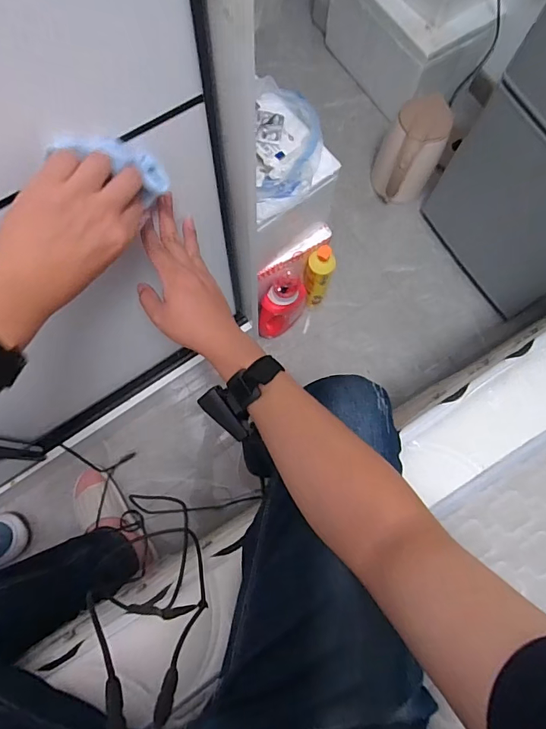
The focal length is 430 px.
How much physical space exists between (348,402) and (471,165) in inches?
31.29

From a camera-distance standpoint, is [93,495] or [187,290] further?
[93,495]

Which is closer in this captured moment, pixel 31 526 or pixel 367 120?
pixel 31 526

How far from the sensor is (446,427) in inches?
23.43

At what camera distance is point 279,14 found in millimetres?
1380

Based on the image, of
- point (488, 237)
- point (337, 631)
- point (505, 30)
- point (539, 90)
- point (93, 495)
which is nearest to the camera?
point (337, 631)

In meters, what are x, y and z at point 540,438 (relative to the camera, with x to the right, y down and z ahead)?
(0.375, 0.104, 0.601)

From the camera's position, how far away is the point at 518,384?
0.616 m

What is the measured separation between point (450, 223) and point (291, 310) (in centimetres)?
49.6

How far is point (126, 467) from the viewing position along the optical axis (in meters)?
1.016

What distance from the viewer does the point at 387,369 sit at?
3.653 feet

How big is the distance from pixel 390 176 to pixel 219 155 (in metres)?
0.777

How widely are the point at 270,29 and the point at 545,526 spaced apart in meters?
1.605

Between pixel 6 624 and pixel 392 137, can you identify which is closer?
pixel 6 624

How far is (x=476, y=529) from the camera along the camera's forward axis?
576mm

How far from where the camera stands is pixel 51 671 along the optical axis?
0.521 metres

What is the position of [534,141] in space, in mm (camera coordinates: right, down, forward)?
(512, -434, 836)

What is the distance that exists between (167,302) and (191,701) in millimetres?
472

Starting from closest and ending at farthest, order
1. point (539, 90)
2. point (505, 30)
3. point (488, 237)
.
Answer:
point (539, 90), point (488, 237), point (505, 30)

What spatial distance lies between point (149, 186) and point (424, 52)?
3.473ft

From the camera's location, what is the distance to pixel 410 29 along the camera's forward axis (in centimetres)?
113.7

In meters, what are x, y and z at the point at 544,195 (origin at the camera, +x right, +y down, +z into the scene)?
(0.559, -0.348, 0.882)

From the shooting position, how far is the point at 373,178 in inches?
49.51
